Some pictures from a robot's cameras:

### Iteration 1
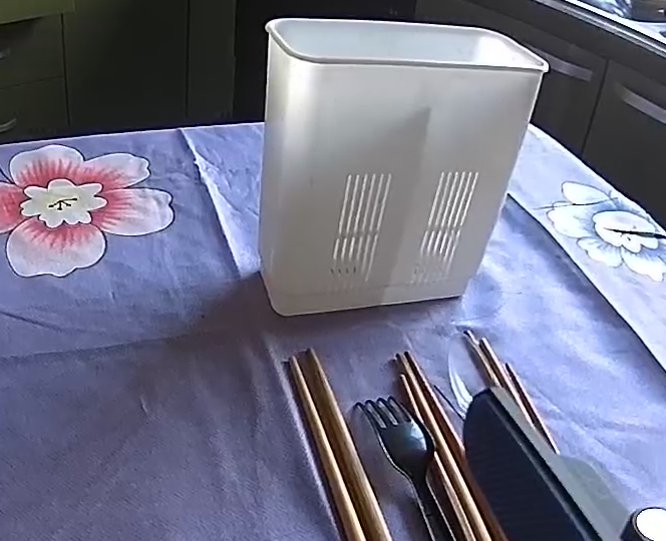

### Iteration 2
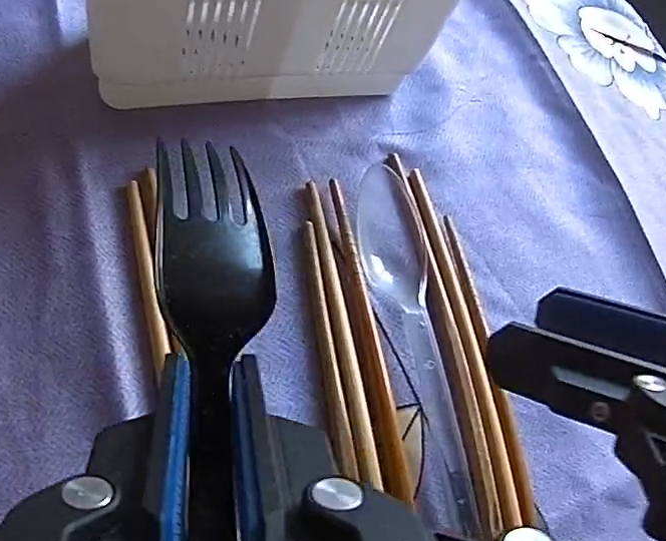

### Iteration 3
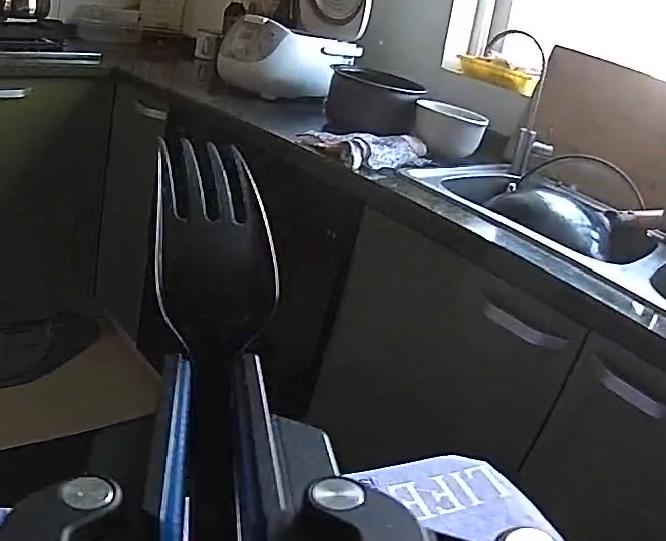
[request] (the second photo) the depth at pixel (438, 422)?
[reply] 205 mm, roughly.
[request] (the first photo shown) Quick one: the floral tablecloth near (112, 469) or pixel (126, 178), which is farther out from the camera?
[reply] Pixel (126, 178) is deeper.
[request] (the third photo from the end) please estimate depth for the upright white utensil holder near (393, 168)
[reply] The camera is 306 mm from the upright white utensil holder near (393, 168).
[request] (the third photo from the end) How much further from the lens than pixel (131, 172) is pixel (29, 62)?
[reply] Estimated 1011 mm.
